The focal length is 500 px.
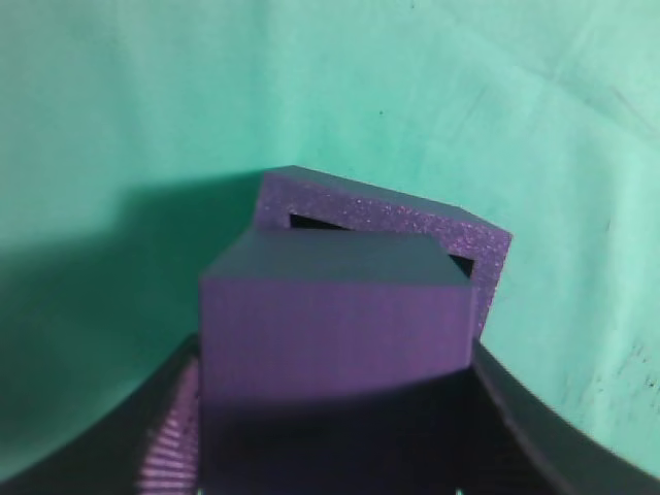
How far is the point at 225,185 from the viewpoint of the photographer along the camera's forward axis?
24.5 centimetres

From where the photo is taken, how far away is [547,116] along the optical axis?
0.237m

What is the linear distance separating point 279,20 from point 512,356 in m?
0.196

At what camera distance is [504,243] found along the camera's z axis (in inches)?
6.43

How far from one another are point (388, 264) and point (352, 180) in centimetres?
11.7

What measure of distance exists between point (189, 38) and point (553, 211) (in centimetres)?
19.0

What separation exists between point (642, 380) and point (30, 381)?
310 millimetres

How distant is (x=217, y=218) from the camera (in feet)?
0.814

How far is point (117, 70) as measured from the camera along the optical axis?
0.796 feet

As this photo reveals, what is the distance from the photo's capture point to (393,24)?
233mm

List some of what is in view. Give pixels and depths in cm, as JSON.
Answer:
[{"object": "cube groove", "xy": [309, 223], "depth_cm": 16.8}, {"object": "cube block", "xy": [336, 320], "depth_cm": 9.7}]

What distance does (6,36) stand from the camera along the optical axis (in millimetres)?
245

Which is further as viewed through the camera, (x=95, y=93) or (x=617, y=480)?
(x=95, y=93)

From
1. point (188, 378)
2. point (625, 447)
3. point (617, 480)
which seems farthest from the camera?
point (625, 447)

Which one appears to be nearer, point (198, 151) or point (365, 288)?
point (365, 288)

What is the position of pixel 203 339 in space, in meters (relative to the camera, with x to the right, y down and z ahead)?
(-0.025, 0.021, 0.098)

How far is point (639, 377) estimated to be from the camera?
25.0 cm

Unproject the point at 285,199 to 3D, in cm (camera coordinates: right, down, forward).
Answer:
(-1.5, -0.9, 16.1)
